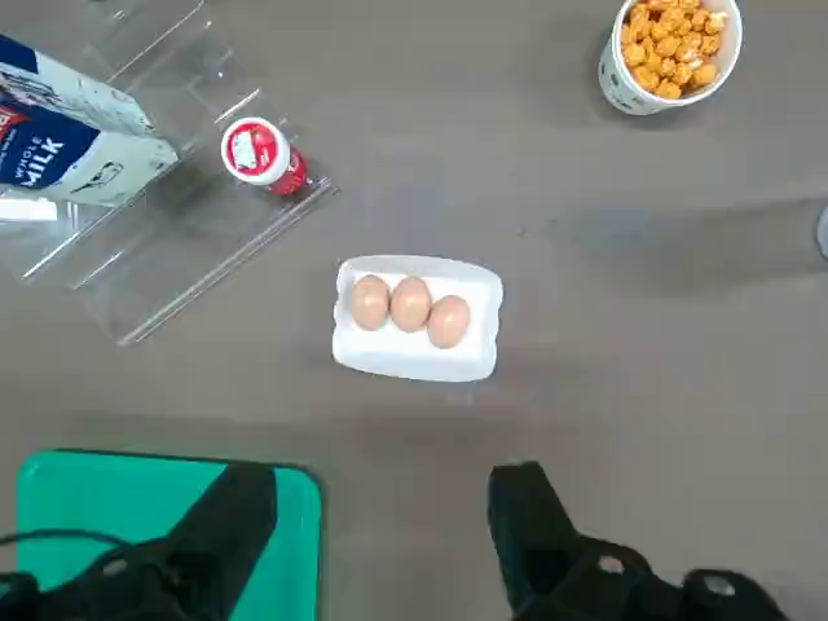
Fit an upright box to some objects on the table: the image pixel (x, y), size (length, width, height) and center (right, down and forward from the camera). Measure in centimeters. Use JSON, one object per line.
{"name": "white tray", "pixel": [388, 351], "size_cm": [17.0, 12.7, 3.3], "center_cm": [0.3, 0.8, 53.3]}

